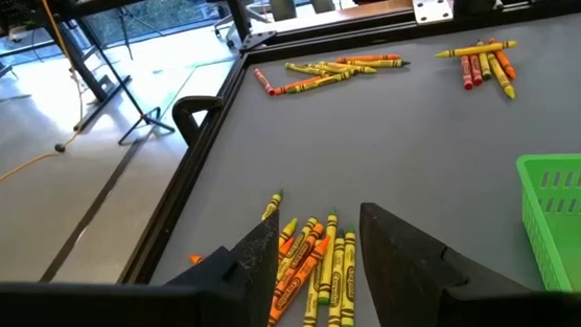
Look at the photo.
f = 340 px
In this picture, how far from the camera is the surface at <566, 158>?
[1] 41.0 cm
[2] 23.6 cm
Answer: [2]
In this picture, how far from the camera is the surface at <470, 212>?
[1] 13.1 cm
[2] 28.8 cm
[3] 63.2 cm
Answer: [2]
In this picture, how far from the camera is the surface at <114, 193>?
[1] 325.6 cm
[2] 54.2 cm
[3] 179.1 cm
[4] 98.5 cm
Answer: [3]
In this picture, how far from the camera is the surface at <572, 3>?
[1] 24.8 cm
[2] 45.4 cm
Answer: [2]
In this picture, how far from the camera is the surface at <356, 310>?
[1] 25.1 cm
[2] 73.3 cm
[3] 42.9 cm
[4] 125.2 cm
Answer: [1]
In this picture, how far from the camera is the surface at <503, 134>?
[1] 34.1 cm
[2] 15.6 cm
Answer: [1]
